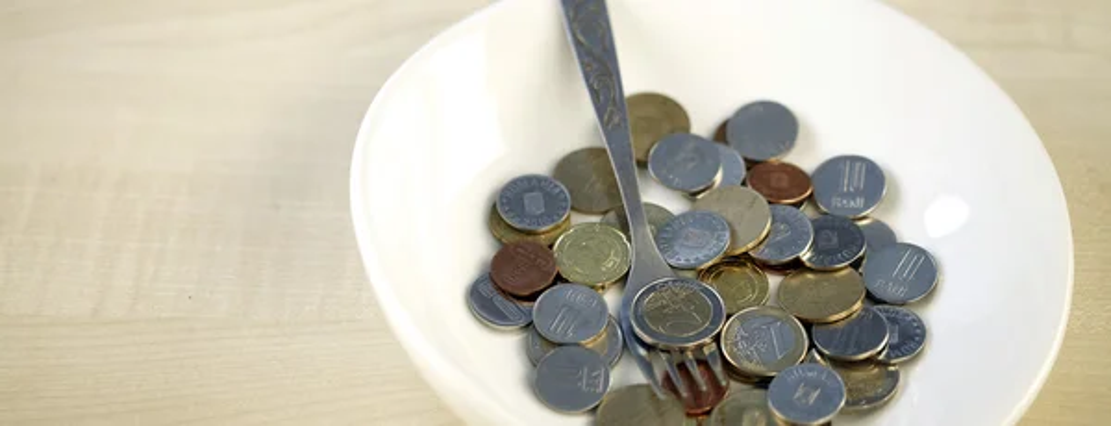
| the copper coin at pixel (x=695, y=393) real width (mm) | 17 |
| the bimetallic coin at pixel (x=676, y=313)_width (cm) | 2.5 |
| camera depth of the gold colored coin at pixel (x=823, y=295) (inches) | 21.9 |
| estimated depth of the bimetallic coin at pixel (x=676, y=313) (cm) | 54.5 |
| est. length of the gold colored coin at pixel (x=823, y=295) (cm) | 2.4 |
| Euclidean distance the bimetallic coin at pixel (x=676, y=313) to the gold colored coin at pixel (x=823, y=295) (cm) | 4.3 |
